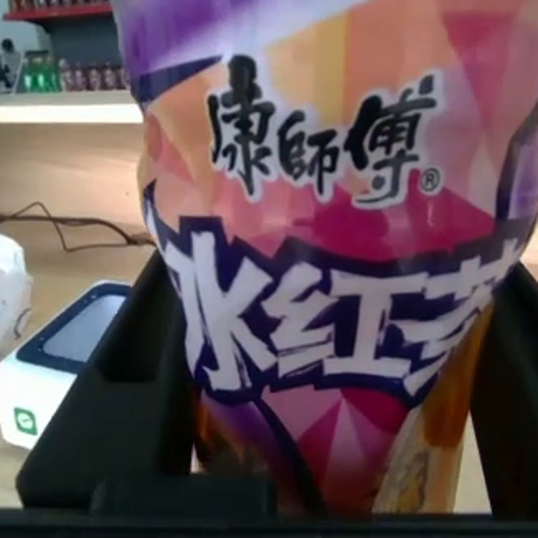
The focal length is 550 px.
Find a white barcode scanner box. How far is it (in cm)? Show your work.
Location: (33, 378)
Edge pixels: (0, 431), (88, 289)
Size in pixels = sqrt((88 - 0)^2 + (431 - 289)^2) = 167 px
True size ≈ 10.4 cm
Distance = focal length * true size / size in pixels = 550 * 10.4 / 167 = 34.3 cm
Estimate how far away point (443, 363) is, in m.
0.08
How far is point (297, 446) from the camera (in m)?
0.08
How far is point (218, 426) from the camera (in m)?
0.08
